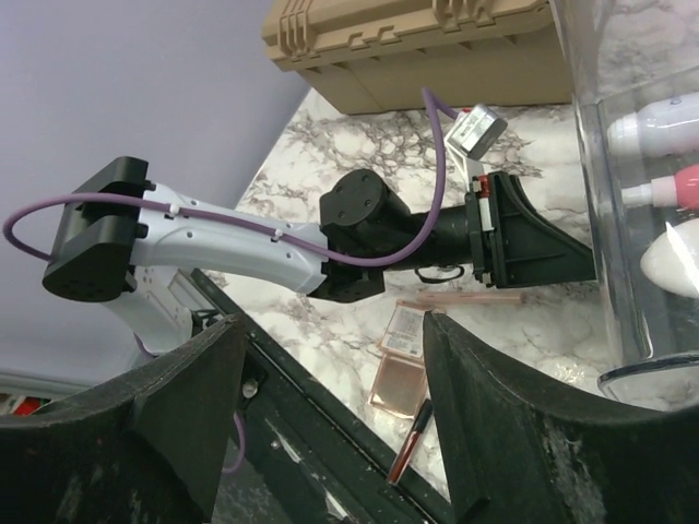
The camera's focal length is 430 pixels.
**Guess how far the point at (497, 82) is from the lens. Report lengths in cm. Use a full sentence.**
Measured from the camera, the point at (497, 82) is 54.0 centimeters away.

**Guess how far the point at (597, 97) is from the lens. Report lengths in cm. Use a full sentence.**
Measured from the camera, the point at (597, 97) is 35.0 centimeters away.

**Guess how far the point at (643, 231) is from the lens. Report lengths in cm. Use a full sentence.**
Measured from the camera, the point at (643, 231) is 32.1 centimeters away.

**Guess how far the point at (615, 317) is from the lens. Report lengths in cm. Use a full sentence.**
Measured from the camera, the point at (615, 317) is 30.2 centimeters away.

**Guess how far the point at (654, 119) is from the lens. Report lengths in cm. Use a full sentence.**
Measured from the camera, the point at (654, 119) is 32.2 centimeters away.

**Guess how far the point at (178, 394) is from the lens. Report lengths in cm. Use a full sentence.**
Measured from the camera, the point at (178, 394) is 8.9 centimeters away.

